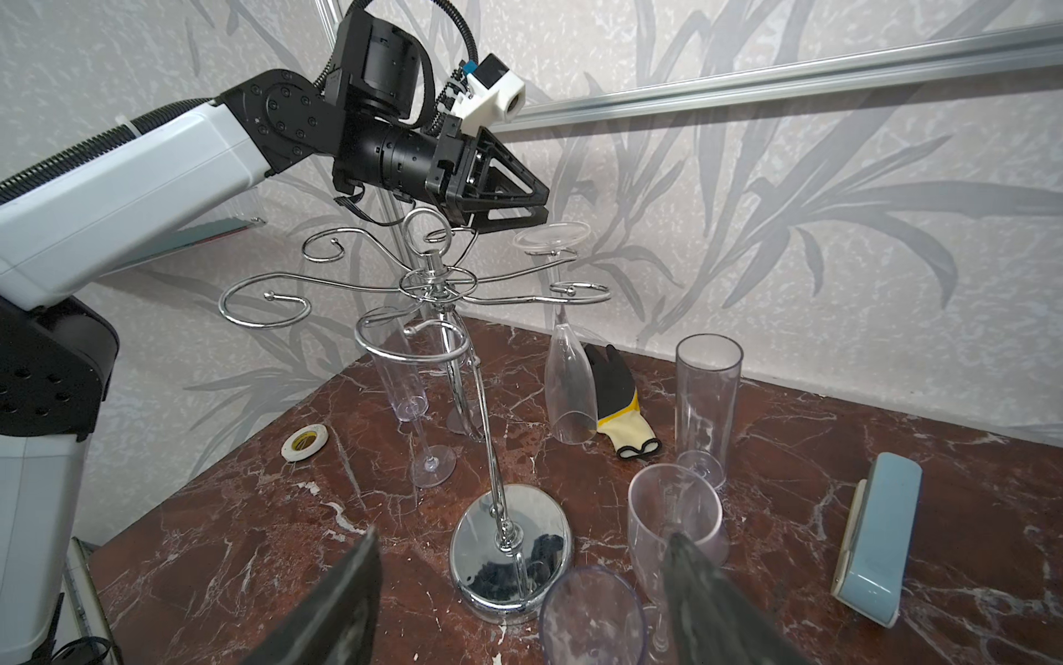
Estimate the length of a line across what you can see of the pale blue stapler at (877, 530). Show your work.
Actual size ≈ 15.1 cm
Opposite edges: (863, 615), (890, 453)
Size in pixels = √((890 − 863)² + (615 − 453)²) = 164 px
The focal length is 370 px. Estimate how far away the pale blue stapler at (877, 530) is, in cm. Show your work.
Distance = focal length × actual size / size in pixels = 370 × 15.1 / 164 = 34.1 cm
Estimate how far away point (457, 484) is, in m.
0.529
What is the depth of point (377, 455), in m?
0.600
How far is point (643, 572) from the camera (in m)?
0.254
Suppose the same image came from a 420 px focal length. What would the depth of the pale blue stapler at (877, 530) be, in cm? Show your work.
Distance = focal length × actual size / size in pixels = 420 × 15.1 / 164 = 38.7 cm
